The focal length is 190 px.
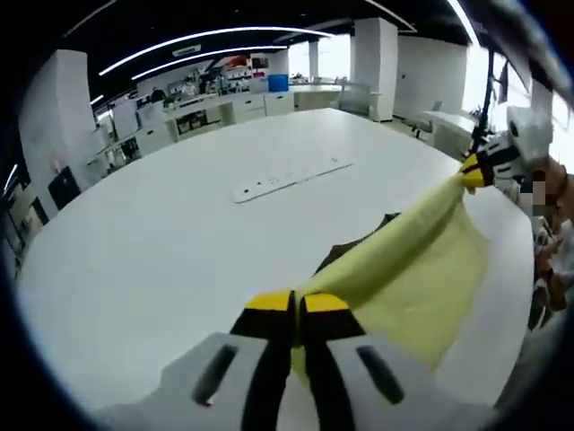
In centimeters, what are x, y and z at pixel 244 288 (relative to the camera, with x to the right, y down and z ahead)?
(-6.2, 9.5, 21.4)

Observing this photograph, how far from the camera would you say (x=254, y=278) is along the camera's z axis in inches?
8.87

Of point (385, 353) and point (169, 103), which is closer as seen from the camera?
point (385, 353)

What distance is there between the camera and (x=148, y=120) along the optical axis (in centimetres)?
139.6

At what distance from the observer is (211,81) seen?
4.224 meters

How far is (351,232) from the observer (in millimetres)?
280

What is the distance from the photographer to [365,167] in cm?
43.8

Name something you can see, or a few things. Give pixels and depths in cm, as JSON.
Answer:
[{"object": "white table", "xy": [161, 233], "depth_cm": 28.6}, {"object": "long white strip", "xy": [289, 178], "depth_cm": 40.4}, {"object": "yellow garment", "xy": [421, 269], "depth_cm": 16.7}]

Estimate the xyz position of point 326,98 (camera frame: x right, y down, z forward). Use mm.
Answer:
(531, -1858, 2688)

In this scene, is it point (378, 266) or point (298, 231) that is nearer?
point (378, 266)

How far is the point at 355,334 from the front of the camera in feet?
0.207

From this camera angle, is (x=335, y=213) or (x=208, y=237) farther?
(x=335, y=213)

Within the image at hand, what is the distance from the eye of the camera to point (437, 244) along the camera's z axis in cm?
18.9

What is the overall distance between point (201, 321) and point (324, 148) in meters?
0.509

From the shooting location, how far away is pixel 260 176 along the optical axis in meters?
0.416

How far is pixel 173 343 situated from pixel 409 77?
5.235m

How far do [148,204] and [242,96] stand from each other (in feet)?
7.378

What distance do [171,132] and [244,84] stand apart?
12.681 ft
